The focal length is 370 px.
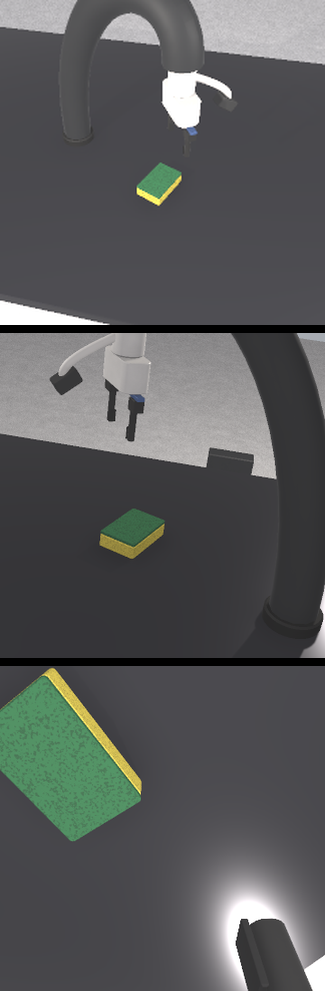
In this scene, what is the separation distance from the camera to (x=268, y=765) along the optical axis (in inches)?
11.27

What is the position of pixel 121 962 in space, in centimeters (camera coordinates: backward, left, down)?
(-41.3, 4.7, 15.2)

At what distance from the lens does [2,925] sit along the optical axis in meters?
0.37

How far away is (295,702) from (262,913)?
209 mm

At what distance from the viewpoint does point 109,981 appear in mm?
432

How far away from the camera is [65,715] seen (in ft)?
0.75

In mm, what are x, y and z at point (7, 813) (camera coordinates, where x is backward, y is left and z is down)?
(-300, 129, -12)

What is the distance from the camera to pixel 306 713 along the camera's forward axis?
26.5 cm

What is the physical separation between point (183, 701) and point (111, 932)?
24.4 centimetres

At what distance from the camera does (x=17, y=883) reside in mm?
343

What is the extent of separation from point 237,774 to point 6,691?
0.18m

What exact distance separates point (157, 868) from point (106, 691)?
6.39 inches

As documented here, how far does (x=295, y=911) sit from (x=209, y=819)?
147mm

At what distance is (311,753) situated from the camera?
0.926 feet

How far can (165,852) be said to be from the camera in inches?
12.94

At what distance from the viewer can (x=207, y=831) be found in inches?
12.52

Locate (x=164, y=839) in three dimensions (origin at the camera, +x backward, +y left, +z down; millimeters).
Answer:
(-321, -2, 10)
